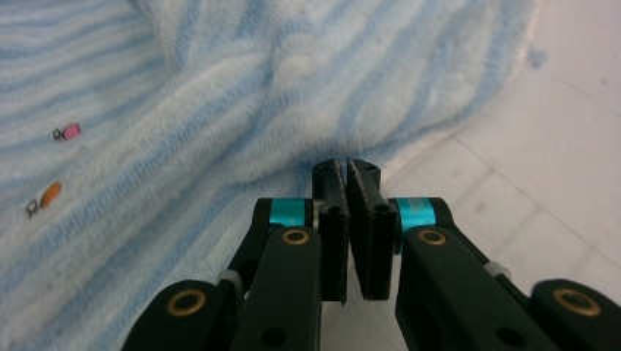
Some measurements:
> How much more distant from the viewpoint is pixel column 81, row 269 than pixel column 374, row 265?
I'd say 2.8 centimetres.
> How much more distant from the viewpoint is pixel column 604, row 88 than pixel column 103, row 217?
I'd say 2.8 centimetres.
> Could you work out the distance between pixel column 81, row 269 and pixel column 281, row 146?
They're about 7.8 centimetres apart.
> Tell me the distance between the camera and pixel column 16, row 214.
It's about 11.2 centimetres away.
> need distance pixel column 298, row 106 to pixel column 604, row 88
~13.1 centimetres
> distance pixel column 374, row 265 and pixel column 16, row 214
Around 12.5 centimetres.
> What's the distance from my viewpoint to pixel column 281, row 146?
It's about 10.4 centimetres away.
> depth of pixel column 298, row 106
Roughly 11.9 centimetres.
